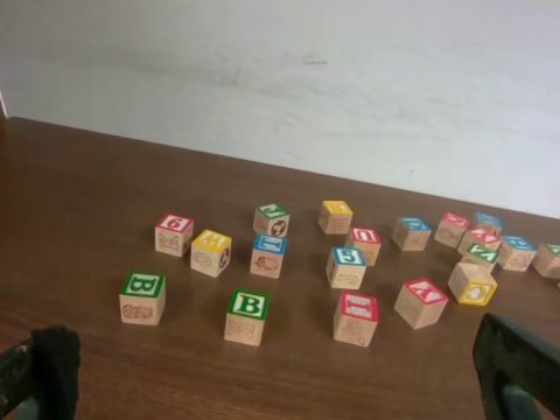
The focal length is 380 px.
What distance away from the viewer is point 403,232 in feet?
1.512

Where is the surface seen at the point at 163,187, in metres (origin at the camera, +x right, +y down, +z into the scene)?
(-0.160, -0.031, 0.514)

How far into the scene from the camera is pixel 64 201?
444 millimetres

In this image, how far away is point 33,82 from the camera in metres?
0.621

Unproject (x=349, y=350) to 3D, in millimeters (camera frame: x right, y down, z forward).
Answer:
(58, 118, 319)

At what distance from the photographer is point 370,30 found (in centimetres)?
52.2

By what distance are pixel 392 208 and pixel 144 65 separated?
1.443 ft

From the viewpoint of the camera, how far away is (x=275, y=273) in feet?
1.249

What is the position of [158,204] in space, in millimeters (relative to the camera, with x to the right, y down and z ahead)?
(-154, -7, 472)

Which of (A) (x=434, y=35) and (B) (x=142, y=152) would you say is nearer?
(A) (x=434, y=35)

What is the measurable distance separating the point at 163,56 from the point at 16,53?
25.7 cm

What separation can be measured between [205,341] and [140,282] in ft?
0.234

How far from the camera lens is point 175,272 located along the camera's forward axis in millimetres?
368

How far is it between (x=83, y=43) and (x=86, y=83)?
0.061m

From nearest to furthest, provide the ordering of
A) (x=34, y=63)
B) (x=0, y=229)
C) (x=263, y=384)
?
(x=263, y=384) < (x=0, y=229) < (x=34, y=63)

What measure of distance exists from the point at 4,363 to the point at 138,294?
0.236m

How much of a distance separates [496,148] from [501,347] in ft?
1.887

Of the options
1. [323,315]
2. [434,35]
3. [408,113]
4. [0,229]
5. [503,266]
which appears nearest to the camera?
[323,315]

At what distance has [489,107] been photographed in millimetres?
549

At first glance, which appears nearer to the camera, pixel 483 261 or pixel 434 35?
pixel 483 261

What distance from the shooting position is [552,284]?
44.9 centimetres

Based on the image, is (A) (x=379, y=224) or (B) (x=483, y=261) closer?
(B) (x=483, y=261)

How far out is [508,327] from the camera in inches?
3.38
